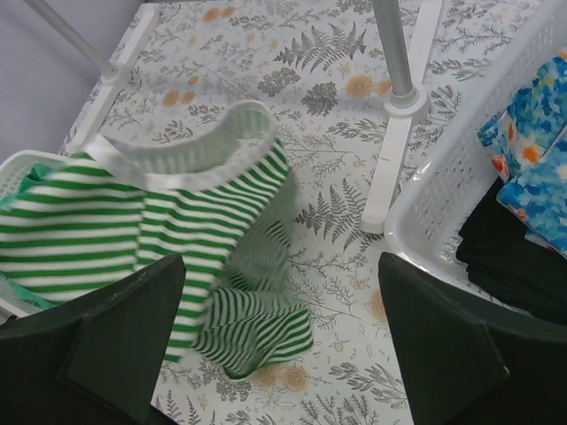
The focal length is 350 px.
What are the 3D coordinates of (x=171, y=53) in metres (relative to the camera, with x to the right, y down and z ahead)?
(-0.230, -0.333, 0.706)

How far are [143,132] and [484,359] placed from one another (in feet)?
2.25

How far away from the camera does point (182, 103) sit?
2.106ft

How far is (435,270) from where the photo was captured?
0.970ft

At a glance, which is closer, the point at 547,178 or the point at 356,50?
the point at 547,178

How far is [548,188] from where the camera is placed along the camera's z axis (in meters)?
0.33

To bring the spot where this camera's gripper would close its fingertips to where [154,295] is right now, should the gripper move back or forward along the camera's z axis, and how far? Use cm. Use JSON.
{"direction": "back", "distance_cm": 3.4}

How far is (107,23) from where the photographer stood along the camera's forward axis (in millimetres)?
801

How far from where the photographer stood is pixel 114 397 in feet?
0.29

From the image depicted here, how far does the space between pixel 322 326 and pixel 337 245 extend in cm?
10.1

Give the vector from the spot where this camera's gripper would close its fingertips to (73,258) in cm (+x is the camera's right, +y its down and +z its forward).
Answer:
(-13.4, 0.8, 7.3)

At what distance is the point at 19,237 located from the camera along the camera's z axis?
208 millimetres

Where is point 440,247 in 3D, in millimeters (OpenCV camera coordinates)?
(178, 35, 392)

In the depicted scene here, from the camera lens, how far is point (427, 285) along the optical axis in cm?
10.3

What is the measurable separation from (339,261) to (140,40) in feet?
2.14

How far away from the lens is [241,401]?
0.42 meters

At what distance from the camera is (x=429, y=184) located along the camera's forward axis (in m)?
0.33

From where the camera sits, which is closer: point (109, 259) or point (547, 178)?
point (109, 259)

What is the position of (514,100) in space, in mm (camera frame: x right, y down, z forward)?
(234, -118, 349)

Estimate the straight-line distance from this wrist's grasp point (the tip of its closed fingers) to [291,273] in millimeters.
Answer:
309

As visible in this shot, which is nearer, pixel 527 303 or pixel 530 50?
pixel 527 303

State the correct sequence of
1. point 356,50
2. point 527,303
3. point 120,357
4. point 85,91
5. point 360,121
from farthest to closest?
point 85,91 → point 356,50 → point 360,121 → point 527,303 → point 120,357

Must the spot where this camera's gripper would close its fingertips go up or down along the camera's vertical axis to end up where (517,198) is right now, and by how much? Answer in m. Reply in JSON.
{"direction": "up", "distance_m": 0.036}

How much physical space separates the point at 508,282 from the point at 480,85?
193 millimetres

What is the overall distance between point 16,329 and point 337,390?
14.97 inches

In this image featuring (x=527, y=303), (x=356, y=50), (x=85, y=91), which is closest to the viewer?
(x=527, y=303)

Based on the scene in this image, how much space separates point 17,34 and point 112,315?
830mm
